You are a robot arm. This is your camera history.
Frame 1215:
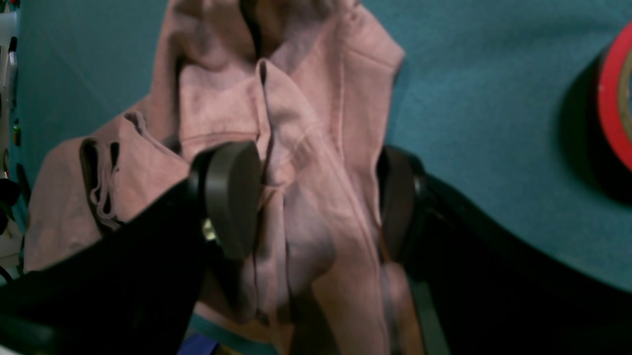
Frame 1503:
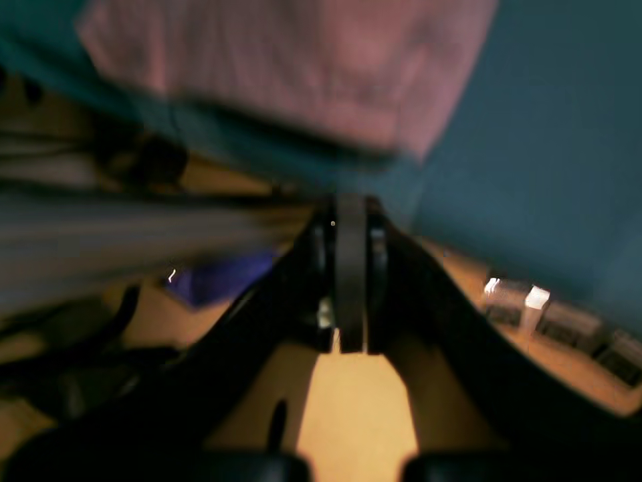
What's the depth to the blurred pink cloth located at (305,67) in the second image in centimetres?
20.2 centimeters
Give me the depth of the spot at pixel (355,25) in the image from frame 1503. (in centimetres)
18.6 centimeters
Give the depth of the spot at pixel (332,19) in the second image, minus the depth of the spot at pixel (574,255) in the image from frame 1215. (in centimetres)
10.6 centimeters
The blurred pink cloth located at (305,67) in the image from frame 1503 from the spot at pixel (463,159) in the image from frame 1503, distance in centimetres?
10.0 centimeters
